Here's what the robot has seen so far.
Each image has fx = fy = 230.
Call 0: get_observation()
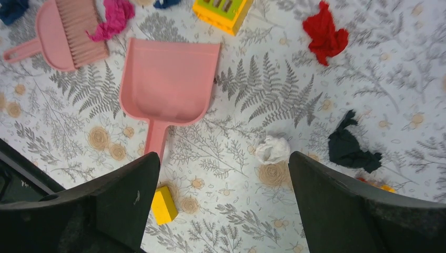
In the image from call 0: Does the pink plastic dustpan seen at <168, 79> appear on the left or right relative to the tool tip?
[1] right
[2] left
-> [2]
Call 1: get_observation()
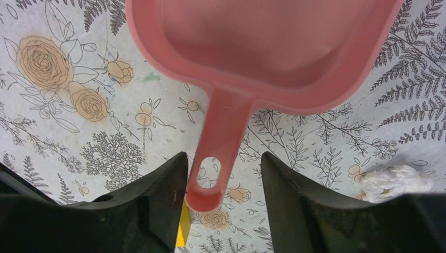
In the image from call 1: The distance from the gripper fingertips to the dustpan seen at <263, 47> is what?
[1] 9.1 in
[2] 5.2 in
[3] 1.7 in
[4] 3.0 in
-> [4]
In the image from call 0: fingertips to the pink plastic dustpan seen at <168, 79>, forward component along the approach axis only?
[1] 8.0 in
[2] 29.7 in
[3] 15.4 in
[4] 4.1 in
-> [1]
